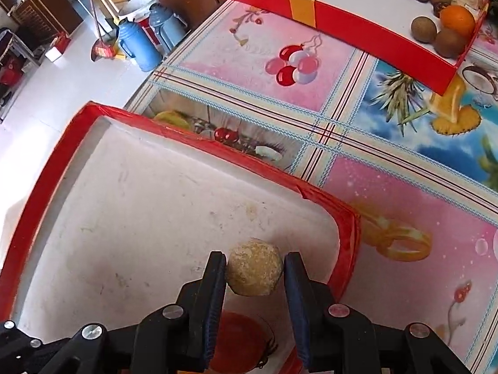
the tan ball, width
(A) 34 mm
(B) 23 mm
(B) 23 mm

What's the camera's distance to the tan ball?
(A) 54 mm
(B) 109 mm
(B) 109 mm

